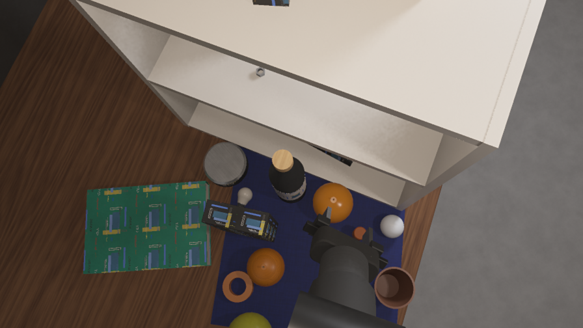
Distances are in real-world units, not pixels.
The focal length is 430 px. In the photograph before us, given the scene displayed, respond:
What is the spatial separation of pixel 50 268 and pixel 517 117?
57.08 inches

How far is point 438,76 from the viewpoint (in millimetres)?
408

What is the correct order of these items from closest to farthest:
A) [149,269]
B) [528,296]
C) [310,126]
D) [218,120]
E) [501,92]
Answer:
[501,92]
[310,126]
[149,269]
[218,120]
[528,296]

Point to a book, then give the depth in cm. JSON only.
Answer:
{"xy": [146, 228], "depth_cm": 81.2}

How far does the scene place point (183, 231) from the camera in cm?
80.6

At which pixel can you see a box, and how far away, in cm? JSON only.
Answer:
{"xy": [240, 220], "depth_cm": 66.5}

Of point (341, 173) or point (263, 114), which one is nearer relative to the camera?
point (263, 114)

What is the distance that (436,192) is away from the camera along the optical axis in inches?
32.64

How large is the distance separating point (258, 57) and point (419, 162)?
302mm

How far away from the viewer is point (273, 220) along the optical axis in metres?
0.738

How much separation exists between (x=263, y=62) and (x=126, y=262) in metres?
0.548

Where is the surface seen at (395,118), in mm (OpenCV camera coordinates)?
(151, -66, 626)

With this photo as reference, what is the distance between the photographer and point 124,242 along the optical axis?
0.807 metres

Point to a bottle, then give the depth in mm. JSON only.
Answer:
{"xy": [287, 177], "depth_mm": 668}

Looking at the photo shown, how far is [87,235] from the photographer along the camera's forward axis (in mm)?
814

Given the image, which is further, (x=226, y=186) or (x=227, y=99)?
(x=226, y=186)

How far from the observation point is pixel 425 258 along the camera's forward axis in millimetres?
1385

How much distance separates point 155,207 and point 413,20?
0.594 metres

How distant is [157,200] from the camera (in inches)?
32.40

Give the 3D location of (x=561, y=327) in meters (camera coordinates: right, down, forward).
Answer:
(0.829, 0.502, 1.315)
